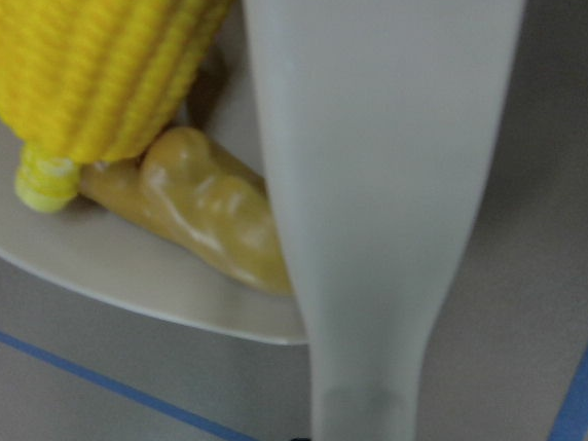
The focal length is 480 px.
**Camera-to-surface at (402, 152) range? I need it in centimeters. No need to be exact.**
9 centimetres

**Next: depth of the surface at (551, 159) minus depth of the surface at (311, 24). I need it in centimeters. No need to be exact.**
4 centimetres

**closer to camera: the surface at (308, 70) or the surface at (230, 304)?**
the surface at (308, 70)

**How far into the scene is the surface at (304, 175), counting from the camera? I need it in centimeters. No need to be exact.**
10 centimetres

